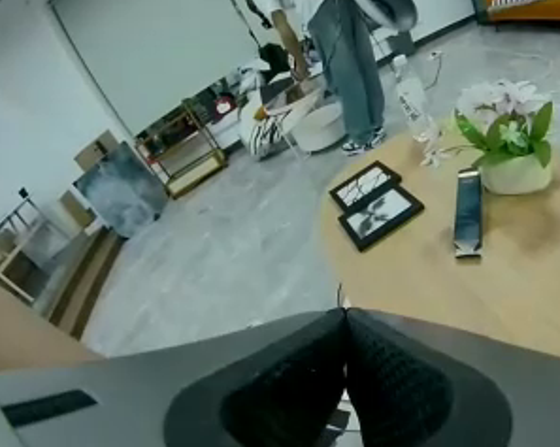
<question>In this image, which is closer: the spot at 225,293 or the spot at 474,208?</question>
<answer>spot at 474,208</answer>
<question>In this image, which is closer: the spot at 425,287 or the spot at 232,202?</question>
<answer>spot at 425,287</answer>
<question>In this image, which is closer: the spot at 110,198 or the spot at 427,76?</question>
<answer>spot at 427,76</answer>
<question>At what distance from the camera does the spot at 330,29 appear? Use m.</question>
<answer>1.15</answer>
<question>The spot at 425,287 is how far from the spot at 474,208? Use m.</question>
<answer>0.16</answer>
<question>How far are the spot at 427,76 and the spot at 232,202 from each other? Use m.</question>
<answer>1.90</answer>
